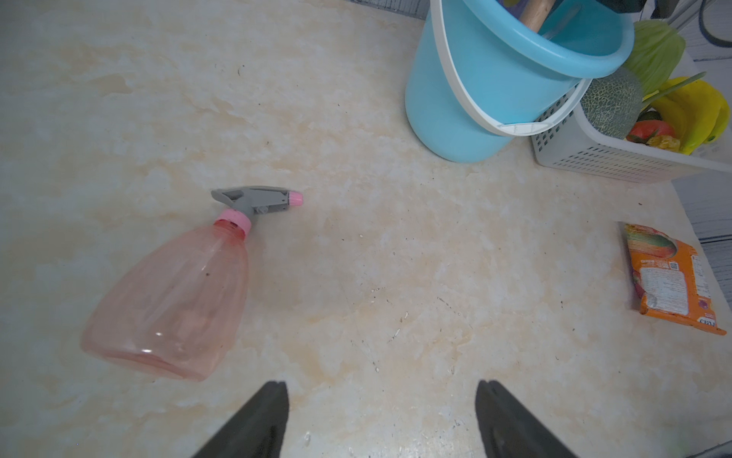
Input: How much distance lies between the spot at pixel (349, 243) and the spot at pixel (435, 417), point to point in centimeters?
Output: 19.8 cm
Input: Looking at this photo, what's the depth of the spot at pixel (668, 187) in centimeters?
Output: 52.2 cm
Input: depth from camera for the spot at pixel (104, 197)
Report lengths in centimeters.
Output: 24.9 cm
Input: How far is it from the spot at pixel (375, 41) over to the spot at pixel (668, 187) in centimeters?
Output: 64.0 cm
Input: From where this photo was taken, how far away is the spot at pixel (349, 243) in centimeters?
Output: 30.3 cm
Input: Estimate the distance between the camera and the spot at pixel (375, 41). Report lengths in centimeters.
Output: 41.5 cm
